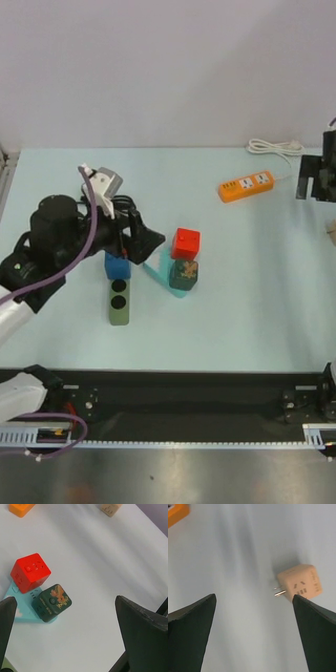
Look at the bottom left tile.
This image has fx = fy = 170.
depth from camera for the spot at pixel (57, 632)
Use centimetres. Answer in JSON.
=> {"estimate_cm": 42.8}
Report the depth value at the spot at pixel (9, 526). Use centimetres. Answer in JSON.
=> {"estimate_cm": 47.6}
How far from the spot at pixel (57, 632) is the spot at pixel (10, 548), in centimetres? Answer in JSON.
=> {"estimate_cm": 25.6}
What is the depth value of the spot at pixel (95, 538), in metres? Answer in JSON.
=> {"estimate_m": 0.582}
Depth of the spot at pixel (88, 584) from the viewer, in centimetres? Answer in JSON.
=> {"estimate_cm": 50.9}
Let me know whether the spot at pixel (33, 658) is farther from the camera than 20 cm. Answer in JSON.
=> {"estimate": true}
